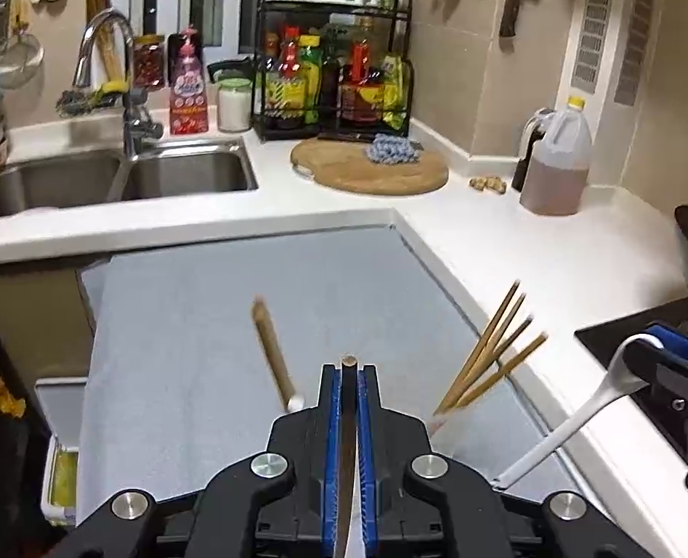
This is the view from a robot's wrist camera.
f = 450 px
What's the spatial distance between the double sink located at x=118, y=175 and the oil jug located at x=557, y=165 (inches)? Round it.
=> Roughly 37 in in a straight line.
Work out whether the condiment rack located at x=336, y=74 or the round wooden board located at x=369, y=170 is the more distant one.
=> It would be the condiment rack.
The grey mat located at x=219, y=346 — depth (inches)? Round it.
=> Roughly 22 in.
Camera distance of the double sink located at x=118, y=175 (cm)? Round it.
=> Close to 90 cm.
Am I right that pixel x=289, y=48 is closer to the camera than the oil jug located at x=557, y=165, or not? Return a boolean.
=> False
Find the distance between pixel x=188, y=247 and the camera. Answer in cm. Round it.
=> About 73 cm from the camera.
